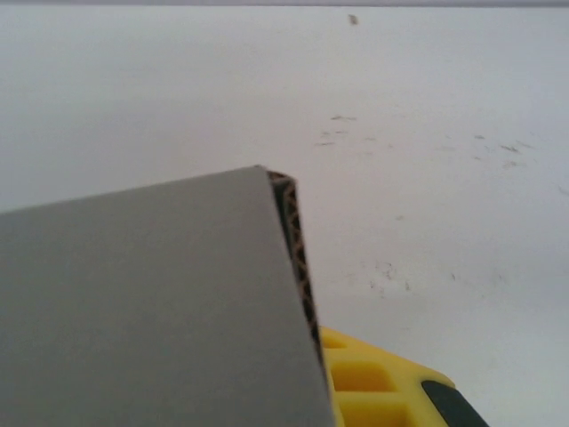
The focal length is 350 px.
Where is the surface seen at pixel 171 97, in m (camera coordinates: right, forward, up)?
(-0.097, 0.291, 0.097)

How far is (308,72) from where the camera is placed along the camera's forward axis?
1.017 feet

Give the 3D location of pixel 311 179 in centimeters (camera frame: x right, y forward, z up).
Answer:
(1.9, 26.8, 2.6)

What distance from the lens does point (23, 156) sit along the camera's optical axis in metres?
0.262

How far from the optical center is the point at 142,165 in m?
0.265

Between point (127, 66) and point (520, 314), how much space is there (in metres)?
0.365

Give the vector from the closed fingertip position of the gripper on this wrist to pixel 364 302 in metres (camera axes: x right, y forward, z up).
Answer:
(0.051, 0.140, -0.024)

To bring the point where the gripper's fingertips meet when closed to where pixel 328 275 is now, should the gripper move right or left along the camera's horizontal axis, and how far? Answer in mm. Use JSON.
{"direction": "right", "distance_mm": 28}

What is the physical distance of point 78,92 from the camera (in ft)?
0.944

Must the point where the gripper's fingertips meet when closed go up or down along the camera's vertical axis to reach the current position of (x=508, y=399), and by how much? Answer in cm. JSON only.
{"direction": "down", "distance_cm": 8.1}

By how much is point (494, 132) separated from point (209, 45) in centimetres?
26.3

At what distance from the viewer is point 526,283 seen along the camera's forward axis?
24.4 centimetres

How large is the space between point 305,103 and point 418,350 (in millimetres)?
208

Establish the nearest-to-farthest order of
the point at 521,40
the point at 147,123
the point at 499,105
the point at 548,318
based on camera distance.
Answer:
the point at 548,318, the point at 147,123, the point at 499,105, the point at 521,40

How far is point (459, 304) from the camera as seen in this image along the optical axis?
0.774 feet

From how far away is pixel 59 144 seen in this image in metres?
0.268

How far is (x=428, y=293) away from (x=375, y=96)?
17.1cm

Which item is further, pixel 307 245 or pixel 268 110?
pixel 268 110

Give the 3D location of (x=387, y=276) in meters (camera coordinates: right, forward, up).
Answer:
(0.070, 0.241, -0.044)

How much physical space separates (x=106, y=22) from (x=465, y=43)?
34.3cm

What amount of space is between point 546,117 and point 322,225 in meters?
0.229

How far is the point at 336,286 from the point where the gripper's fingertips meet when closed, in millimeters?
147

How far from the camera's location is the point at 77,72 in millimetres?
296

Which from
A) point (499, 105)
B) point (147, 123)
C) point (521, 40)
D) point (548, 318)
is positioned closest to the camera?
point (548, 318)

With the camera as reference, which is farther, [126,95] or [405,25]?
[405,25]

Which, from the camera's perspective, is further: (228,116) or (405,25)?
(405,25)

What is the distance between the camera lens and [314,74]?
30.9 cm
